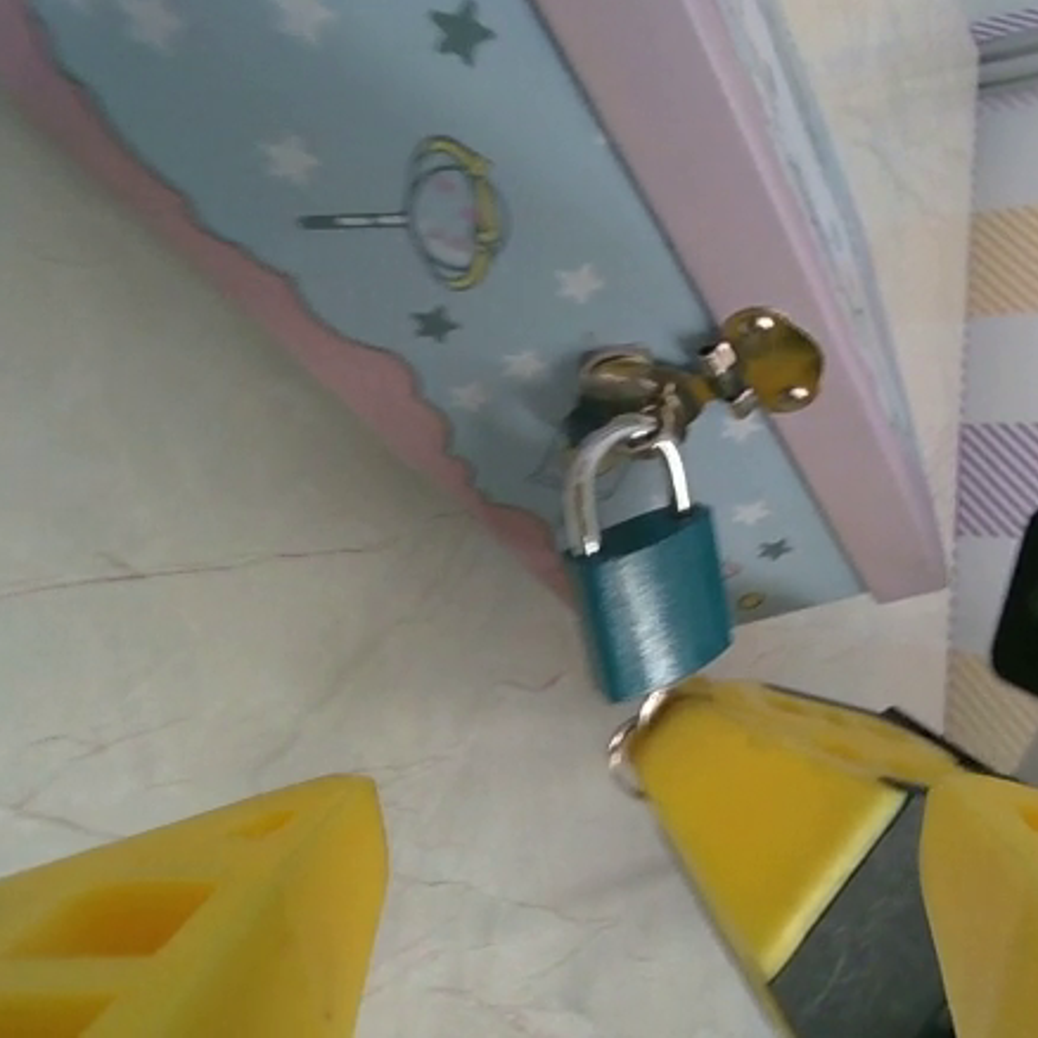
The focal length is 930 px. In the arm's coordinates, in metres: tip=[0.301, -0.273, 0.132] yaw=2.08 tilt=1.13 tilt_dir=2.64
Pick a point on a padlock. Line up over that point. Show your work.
Padlock: at (648, 596)
Going straight down, the gripper lands at: (38, 711)
Offset right in the image ≈ 0.039 m
Offset up in the image ≈ 0.019 m
Image right, in the arm's axes = (cos(yaw), sin(yaw)) = (cos(2.08), sin(2.08)) = (-0.487, 0.873)
Image up, in the arm's axes = (-sin(yaw), cos(yaw)) = (-0.873, -0.487)
Move = offset right × image right + offset up × image up = 0.039 × (-0.487, 0.873) + 0.019 × (-0.873, -0.487) = (-0.036, 0.025) m
Target = tip + move = (0.301, -0.273) + (-0.036, 0.025) = (0.265, -0.248) m
Distance to move = √((-0.036)² + 0.025²) = 0.044 m
Lined up before the move (within 0.02 m)? 0.044 ≥ 0.02, so no
